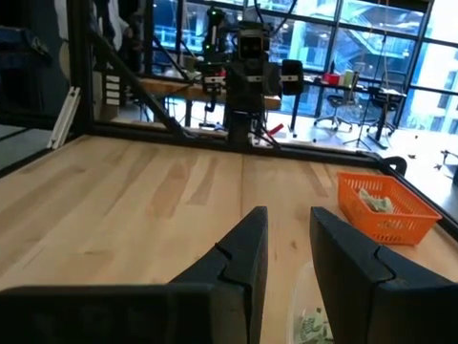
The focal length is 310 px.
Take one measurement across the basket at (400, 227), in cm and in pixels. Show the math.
Real span: about 16.7 cm
Edge pixels: (338, 173), (421, 239)
Apparent span = sqrt((421 - 338)^2 + (239 - 173)^2) = 106 px
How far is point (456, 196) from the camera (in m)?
3.123
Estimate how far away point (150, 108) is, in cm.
72.5
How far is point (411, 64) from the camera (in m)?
4.284
